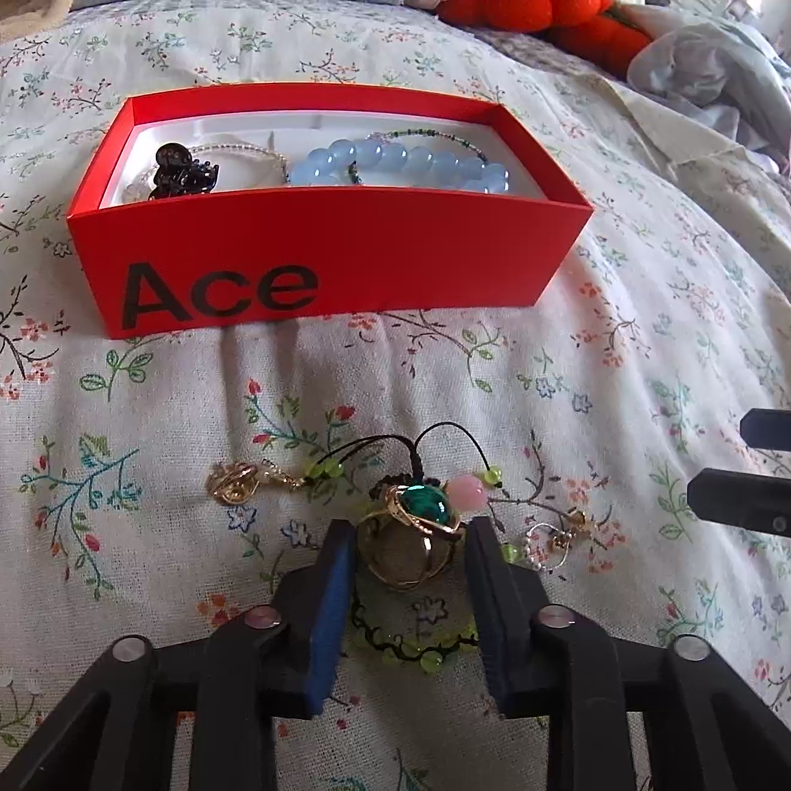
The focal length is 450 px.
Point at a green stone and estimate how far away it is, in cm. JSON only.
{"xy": [422, 501], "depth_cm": 11.6}
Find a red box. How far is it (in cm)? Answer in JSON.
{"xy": [213, 259], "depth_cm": 12.5}
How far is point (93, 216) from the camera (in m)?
0.094
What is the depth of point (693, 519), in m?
0.156
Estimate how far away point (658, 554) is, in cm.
14.2
